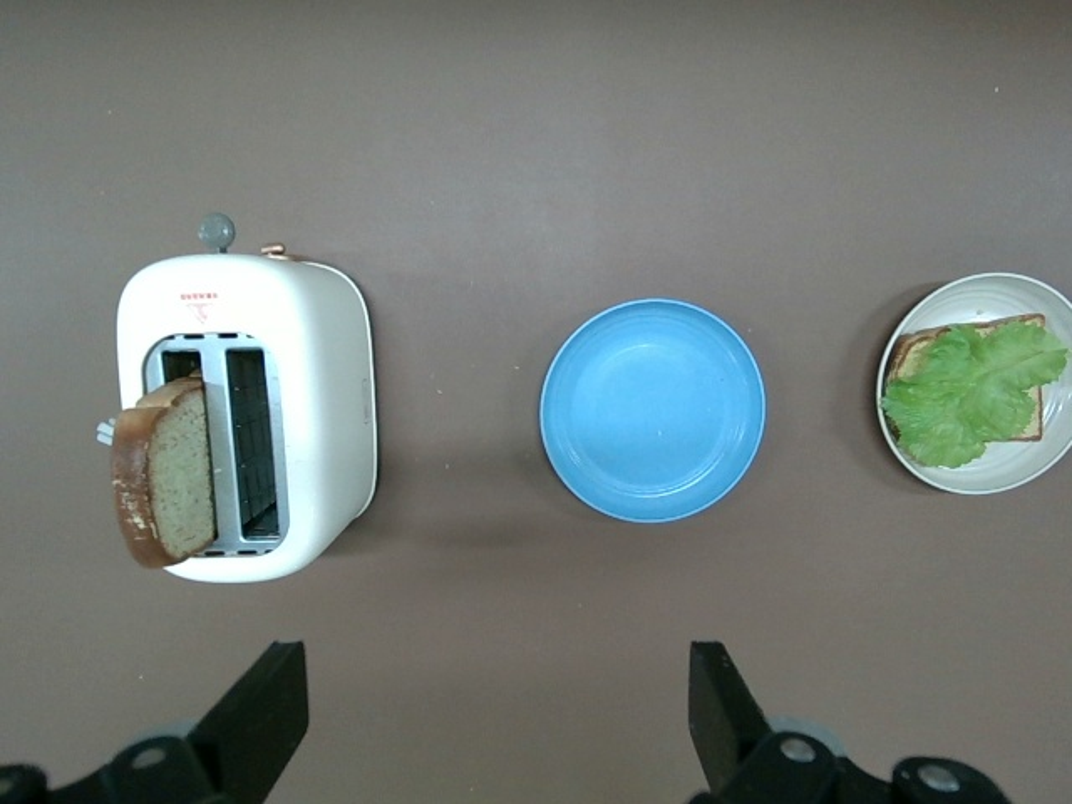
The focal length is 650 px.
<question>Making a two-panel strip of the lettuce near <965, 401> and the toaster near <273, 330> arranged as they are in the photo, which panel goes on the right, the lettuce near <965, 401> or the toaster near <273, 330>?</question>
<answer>The lettuce</answer>
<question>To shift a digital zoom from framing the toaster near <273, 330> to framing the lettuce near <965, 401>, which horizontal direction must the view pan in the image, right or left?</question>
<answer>Right</answer>
